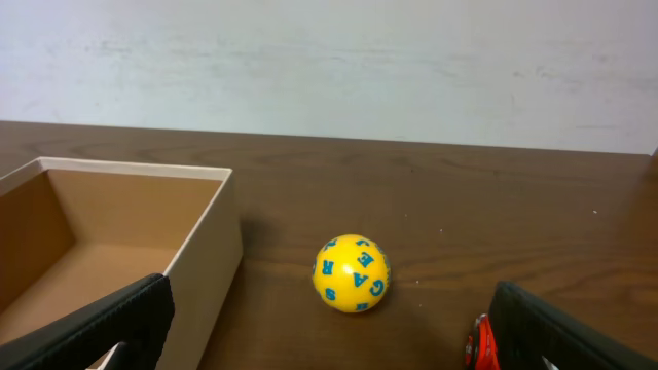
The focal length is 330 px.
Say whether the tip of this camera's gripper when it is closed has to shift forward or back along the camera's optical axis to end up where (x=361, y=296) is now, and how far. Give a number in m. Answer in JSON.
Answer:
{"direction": "forward", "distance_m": 0.163}

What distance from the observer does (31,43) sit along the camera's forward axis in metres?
0.55

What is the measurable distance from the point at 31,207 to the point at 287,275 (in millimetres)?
236

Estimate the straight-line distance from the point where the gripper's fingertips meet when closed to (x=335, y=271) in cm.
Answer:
16.9

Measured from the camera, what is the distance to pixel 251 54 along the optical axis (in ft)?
1.75

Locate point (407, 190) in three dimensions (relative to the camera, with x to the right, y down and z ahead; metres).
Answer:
(0.114, 0.010, 0.467)

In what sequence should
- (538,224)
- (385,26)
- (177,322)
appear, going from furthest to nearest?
(385,26) → (538,224) → (177,322)

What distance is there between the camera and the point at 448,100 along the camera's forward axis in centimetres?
56.3

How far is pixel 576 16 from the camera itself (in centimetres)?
49.3

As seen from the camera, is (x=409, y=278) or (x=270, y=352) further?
(x=409, y=278)

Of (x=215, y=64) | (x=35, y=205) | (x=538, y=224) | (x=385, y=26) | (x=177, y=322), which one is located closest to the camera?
(x=177, y=322)

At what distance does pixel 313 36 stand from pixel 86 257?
418mm

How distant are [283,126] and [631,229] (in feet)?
1.69

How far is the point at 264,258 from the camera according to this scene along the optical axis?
34.6 cm

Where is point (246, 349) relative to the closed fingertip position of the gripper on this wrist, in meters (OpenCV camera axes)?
(-0.062, 0.095, 0.164)

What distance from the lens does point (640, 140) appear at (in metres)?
0.58

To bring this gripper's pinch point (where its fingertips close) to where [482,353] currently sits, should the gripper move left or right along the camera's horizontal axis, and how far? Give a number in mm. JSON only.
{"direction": "right", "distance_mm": 109}

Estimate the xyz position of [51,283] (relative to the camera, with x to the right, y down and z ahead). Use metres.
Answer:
(-0.253, 0.092, 0.305)

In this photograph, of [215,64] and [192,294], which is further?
[215,64]

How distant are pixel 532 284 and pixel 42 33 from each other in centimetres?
78.2

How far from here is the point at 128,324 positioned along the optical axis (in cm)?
7.6

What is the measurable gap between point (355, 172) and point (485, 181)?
0.19 meters

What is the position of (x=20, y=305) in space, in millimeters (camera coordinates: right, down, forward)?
(-262, 105, 283)

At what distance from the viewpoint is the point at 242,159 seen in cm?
52.5

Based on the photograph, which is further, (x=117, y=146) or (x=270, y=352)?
(x=117, y=146)

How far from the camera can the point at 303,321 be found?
28.3 centimetres

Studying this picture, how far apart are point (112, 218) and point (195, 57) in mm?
323
